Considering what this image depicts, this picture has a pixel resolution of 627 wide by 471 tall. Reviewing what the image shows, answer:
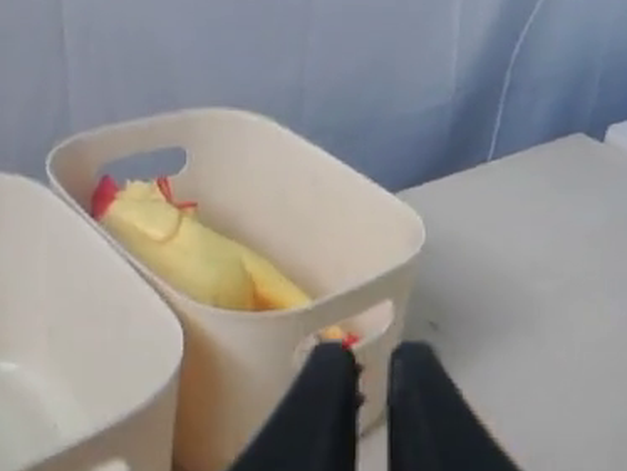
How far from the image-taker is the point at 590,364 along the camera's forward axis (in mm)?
654

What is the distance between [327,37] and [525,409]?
0.465m

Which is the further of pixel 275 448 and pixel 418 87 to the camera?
pixel 418 87

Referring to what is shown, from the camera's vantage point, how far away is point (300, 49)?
2.877ft

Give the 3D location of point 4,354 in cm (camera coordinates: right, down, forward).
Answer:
(-21.6, 8.2, 60.6)

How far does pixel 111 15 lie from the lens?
2.416ft

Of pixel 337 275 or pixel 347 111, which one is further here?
pixel 347 111

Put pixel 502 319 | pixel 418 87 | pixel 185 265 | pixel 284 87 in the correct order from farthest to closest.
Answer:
pixel 418 87
pixel 284 87
pixel 502 319
pixel 185 265

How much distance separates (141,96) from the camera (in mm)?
798

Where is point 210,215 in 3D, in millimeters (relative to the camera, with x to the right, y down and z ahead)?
(-85, -17, 693)

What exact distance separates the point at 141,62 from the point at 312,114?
0.225 meters

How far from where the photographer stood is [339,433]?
0.301ft

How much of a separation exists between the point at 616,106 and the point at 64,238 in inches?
39.46

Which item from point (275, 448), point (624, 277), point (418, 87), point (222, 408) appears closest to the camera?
point (275, 448)

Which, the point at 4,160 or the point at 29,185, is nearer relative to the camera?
the point at 29,185

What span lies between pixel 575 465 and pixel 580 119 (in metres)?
0.785

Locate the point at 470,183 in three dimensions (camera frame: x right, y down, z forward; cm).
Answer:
(17.2, -5.7, 89.7)

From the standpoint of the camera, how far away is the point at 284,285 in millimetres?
568

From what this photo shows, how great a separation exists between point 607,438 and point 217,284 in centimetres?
29.7

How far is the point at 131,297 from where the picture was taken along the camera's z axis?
1.542 feet

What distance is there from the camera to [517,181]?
0.910 metres

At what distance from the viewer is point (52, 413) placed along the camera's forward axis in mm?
576

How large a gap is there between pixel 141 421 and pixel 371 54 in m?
0.631
